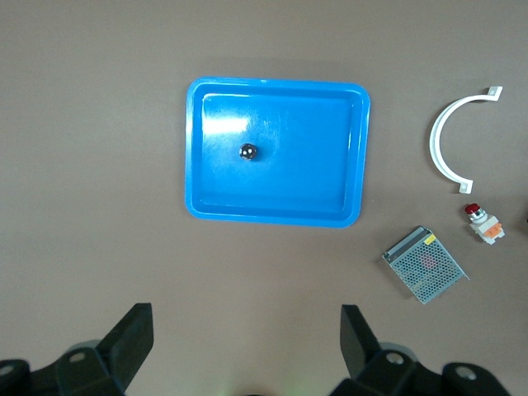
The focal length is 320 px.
1. From the middle of the image, which direction, right or left, should a sideways sweep go so that it reaches the border having never met the white clip?
Left
2. If this photo were rotated 180 degrees, which side would the white clip be on, right or left?
Left
